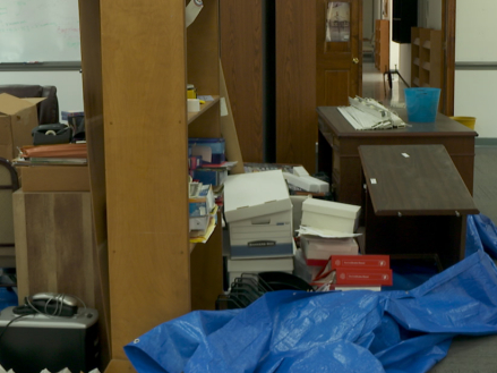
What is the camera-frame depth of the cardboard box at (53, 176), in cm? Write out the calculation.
Edge pixels: (19, 178), (89, 178)
True span across the view ≈ 27.3 cm
Span in pixels = 89 − 19 = 70 px
Focal length ≈ 870 px
Depth = focal length × true span ÷ span in pixels = 870 × 27.3 ÷ 70 = 339.3 cm
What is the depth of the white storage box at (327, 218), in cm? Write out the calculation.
Edge pixels: (302, 210), (357, 220)
True span across the view ≈ 27.4 cm
Span in pixels = √((357 − 302)² + (220 − 210)²) = 56 px
Depth = focal length × true span ÷ span in pixels = 870 × 27.4 ÷ 56 = 425.7 cm
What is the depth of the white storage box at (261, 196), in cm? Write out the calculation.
Edge pixels: (223, 201), (288, 189)
True span across the view ≈ 29.7 cm
Span in pixels = √((288 − 223)² + (201 − 189)²) = 66 px
Depth = focal length × true span ÷ span in pixels = 870 × 29.7 ÷ 66 = 391.5 cm
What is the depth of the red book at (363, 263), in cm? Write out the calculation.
Edge pixels: (329, 262), (390, 262)
True span across the view ≈ 27.3 cm
Span in pixels = 390 − 329 = 61 px
Depth = focal length × true span ÷ span in pixels = 870 × 27.3 ÷ 61 = 389.4 cm
